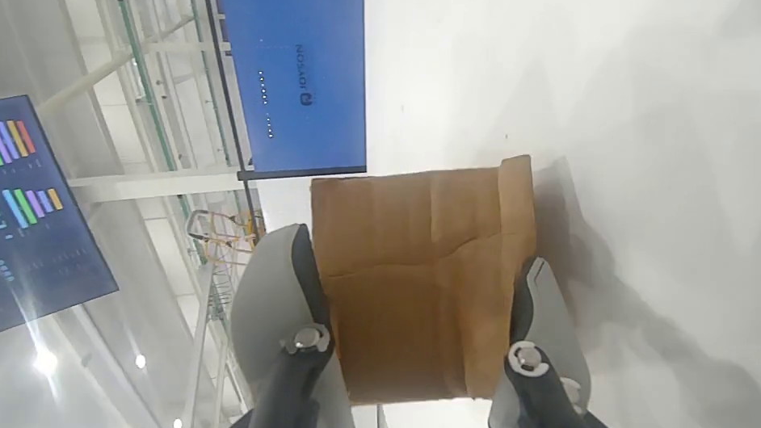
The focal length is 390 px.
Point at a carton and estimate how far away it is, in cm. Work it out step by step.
Pixel: (415, 262)
Edges: (418, 173), (443, 398)
Size in pixels = sqrt((443 - 418)^2 + (398 - 173)^2) = 226 px
Actual size: about 8.1 cm
Depth = focal length * actual size / size in pixels = 390 * 8.1 / 226 = 14.0 cm
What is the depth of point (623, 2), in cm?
10.7
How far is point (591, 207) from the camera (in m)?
0.133
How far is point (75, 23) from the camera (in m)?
3.927
